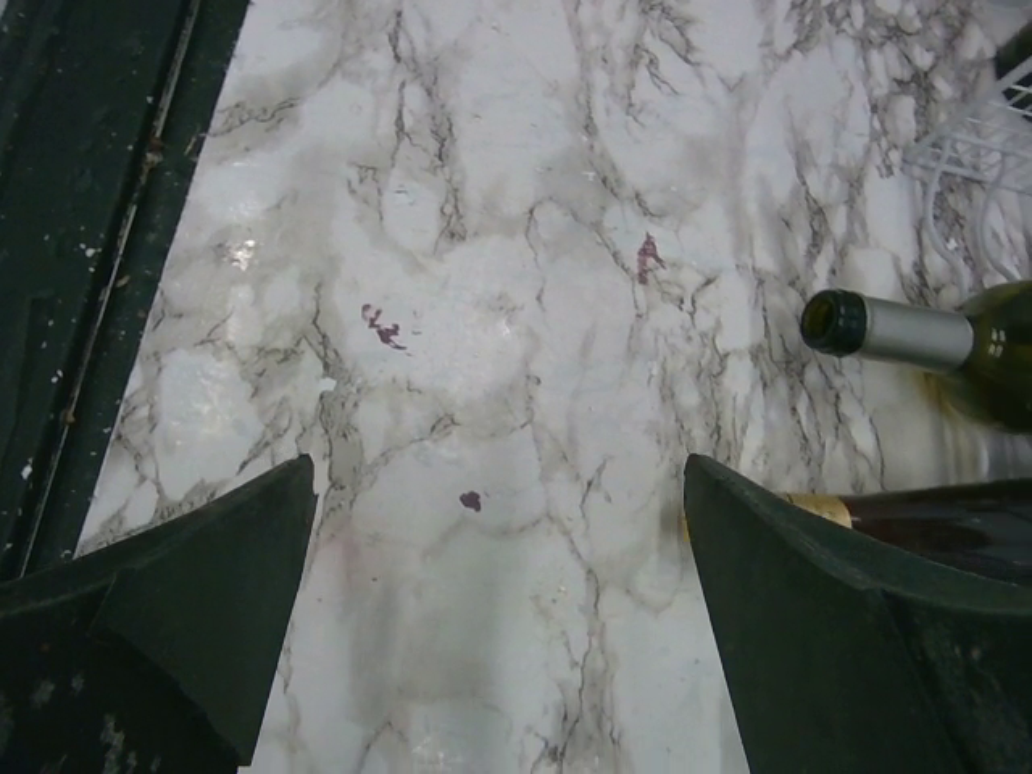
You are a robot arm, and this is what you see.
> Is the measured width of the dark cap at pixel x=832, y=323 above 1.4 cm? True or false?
true
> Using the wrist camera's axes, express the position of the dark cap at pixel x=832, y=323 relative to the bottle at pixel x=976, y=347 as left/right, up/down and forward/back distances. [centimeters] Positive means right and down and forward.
[-7.0, -0.9, -1.1]
